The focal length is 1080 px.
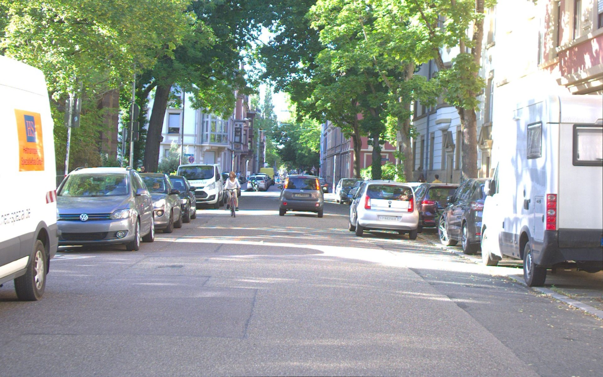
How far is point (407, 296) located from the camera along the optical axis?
1388cm

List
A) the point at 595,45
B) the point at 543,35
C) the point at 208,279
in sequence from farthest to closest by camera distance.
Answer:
1. the point at 543,35
2. the point at 595,45
3. the point at 208,279

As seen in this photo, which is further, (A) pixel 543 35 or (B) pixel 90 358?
(A) pixel 543 35

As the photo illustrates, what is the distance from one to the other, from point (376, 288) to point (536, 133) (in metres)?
3.81

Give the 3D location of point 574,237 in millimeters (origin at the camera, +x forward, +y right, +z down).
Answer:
(15062, 3851, 726)

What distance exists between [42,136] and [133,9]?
1174 centimetres

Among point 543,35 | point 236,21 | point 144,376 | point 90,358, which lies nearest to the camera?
point 144,376

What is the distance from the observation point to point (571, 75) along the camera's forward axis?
2857cm

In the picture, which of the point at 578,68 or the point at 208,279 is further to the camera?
the point at 578,68

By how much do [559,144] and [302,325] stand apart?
19.5ft

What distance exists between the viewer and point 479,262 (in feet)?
70.2

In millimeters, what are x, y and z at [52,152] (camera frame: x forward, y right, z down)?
(12516, -2871, -376)

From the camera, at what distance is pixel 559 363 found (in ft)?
30.9

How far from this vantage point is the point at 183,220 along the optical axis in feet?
92.7

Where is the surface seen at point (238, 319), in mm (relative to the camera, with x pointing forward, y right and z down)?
(10875, -615, 1359)

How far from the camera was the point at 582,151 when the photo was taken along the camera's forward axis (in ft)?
49.4

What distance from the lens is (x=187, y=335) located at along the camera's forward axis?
32.2ft

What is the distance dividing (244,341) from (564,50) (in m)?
21.2

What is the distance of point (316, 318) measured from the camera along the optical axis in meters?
11.3

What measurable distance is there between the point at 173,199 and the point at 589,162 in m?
13.2

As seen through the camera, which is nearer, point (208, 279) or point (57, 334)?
point (57, 334)

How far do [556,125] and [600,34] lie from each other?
11269 millimetres

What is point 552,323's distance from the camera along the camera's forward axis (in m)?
12.1
